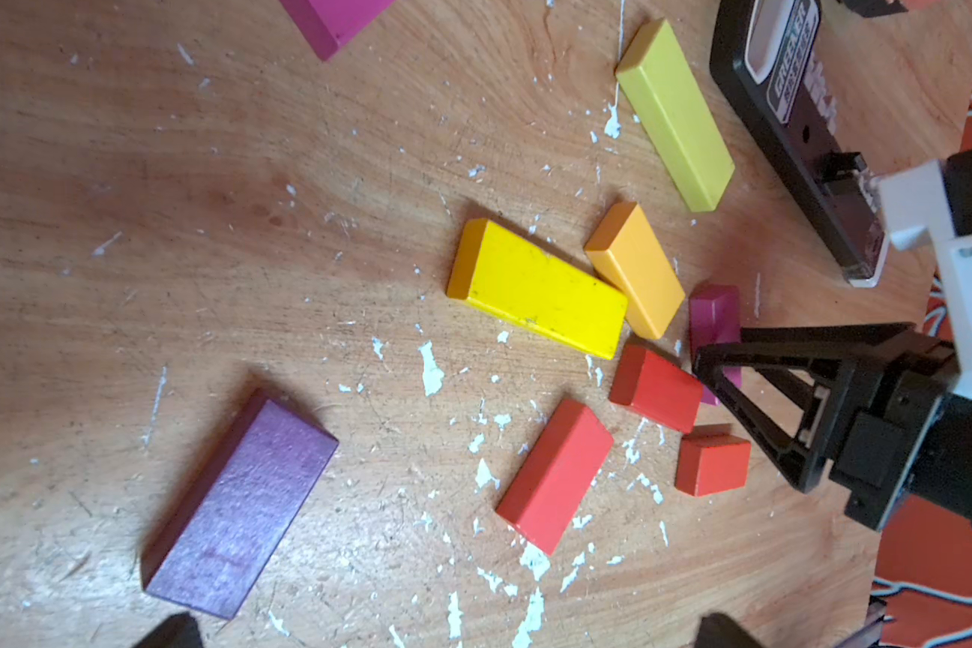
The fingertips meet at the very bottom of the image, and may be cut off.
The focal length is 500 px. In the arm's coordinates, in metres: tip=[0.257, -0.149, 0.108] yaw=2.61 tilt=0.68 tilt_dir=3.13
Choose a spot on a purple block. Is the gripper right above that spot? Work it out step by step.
Purple block: at (239, 508)
Where the gripper would land: (303, 493)
Error right in the image: about -0.019 m
Error up in the image: about 0.001 m
Image right, in the arm's axes = (cos(yaw), sin(yaw)) = (cos(2.61), sin(2.61)) = (-0.862, 0.507)
Image up, in the arm's axes = (-sin(yaw), cos(yaw)) = (-0.507, -0.862)
Move = error right * image right + error up * image up = -0.019 * (-0.862, 0.507) + 0.001 * (-0.507, -0.862) = (0.016, -0.010) m
New position = tip + move = (0.257, -0.149) + (0.016, -0.010) = (0.273, -0.159) m
Distance to move = sqrt(0.016^2 + (-0.010)^2) = 0.019 m
Lined up (within 0.02 m)? 0.019 < 0.02, so yes
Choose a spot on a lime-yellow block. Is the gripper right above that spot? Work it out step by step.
Lime-yellow block: at (675, 116)
Where the gripper would land: (303, 493)
Error right in the image: about 0.183 m
Error up in the image: about 0.131 m
Image right, in the arm's axes = (cos(yaw), sin(yaw)) = (cos(2.61), sin(2.61)) = (-0.862, 0.507)
Image up, in the arm's axes = (-sin(yaw), cos(yaw)) = (-0.507, -0.862)
Move = error right * image right + error up * image up = 0.183 * (-0.862, 0.507) + 0.131 * (-0.507, -0.862) = (-0.224, -0.020) m
New position = tip + move = (0.257, -0.149) + (-0.224, -0.020) = (0.033, -0.169) m
Distance to move = sqrt((-0.224)^2 + (-0.020)^2) = 0.225 m
Lined up (within 0.02 m)? 0.225 >= 0.02, so no
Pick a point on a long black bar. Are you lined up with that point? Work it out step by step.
Long black bar: at (785, 113)
Where the gripper would land: (303, 493)
Error right in the image: about 0.289 m
Error up in the image: about 0.147 m
Image right, in the arm's axes = (cos(yaw), sin(yaw)) = (cos(2.61), sin(2.61)) = (-0.862, 0.507)
Image up, in the arm's axes = (-sin(yaw), cos(yaw)) = (-0.507, -0.862)
Move = error right * image right + error up * image up = 0.289 * (-0.862, 0.507) + 0.147 * (-0.507, -0.862) = (-0.324, 0.020) m
New position = tip + move = (0.257, -0.149) + (-0.324, 0.020) = (-0.067, -0.129) m
Distance to move = sqrt((-0.324)^2 + 0.020^2) = 0.325 m
Lined up (within 0.02 m)? 0.325 >= 0.02, so no
